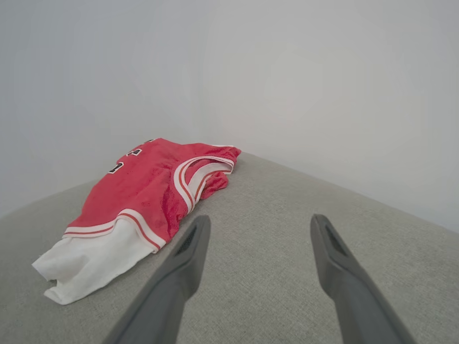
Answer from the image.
The object referred to as the garment located at (139, 204) is roughly 29 cm long.
